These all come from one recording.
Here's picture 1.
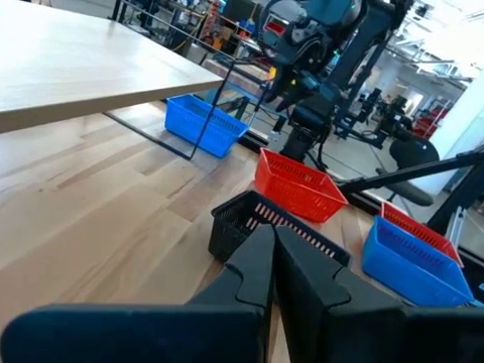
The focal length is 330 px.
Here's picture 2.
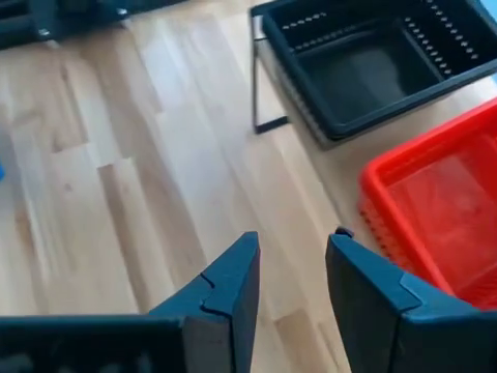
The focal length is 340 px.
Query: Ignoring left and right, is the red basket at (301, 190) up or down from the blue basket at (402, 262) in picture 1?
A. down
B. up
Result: B
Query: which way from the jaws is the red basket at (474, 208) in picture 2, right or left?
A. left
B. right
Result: B
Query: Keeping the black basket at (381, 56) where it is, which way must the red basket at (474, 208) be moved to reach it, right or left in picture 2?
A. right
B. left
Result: B
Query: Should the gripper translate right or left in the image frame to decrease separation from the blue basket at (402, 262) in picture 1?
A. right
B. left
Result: A
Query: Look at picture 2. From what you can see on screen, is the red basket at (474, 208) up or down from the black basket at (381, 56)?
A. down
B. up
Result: A
